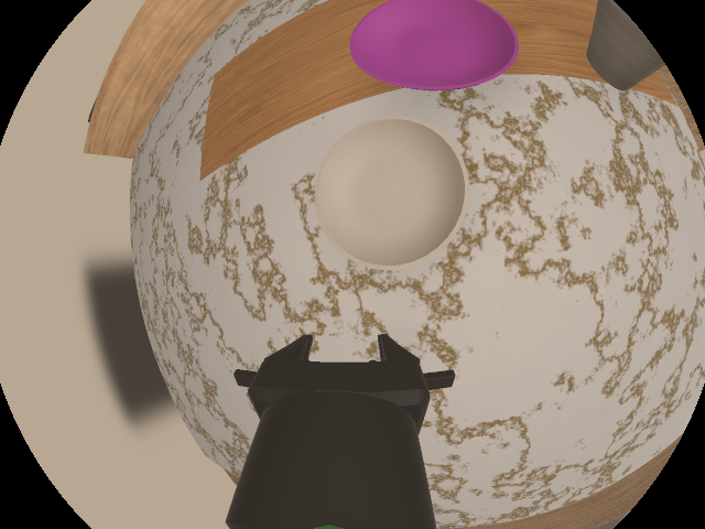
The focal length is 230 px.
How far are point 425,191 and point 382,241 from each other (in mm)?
47

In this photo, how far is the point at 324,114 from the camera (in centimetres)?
18.1

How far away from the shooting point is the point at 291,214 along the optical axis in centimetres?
20.3

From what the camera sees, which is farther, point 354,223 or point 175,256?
point 175,256

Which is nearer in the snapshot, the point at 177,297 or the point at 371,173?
the point at 371,173

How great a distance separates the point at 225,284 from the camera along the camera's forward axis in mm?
254

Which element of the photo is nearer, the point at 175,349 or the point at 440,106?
the point at 440,106

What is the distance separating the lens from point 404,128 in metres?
0.139

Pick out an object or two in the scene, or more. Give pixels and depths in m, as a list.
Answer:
- bowl (434, 44): 0.127 m

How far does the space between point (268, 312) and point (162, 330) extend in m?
0.403

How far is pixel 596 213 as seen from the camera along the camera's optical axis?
0.098 meters

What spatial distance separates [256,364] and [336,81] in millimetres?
320

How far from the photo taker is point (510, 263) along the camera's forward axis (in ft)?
0.436

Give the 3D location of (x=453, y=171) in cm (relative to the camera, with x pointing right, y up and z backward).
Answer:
(6.5, 6.0, -13.1)

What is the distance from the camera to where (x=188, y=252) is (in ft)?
0.960

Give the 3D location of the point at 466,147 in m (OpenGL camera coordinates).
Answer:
(0.082, 0.084, -0.137)

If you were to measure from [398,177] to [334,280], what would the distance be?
0.312ft

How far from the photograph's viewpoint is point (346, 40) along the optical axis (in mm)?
163
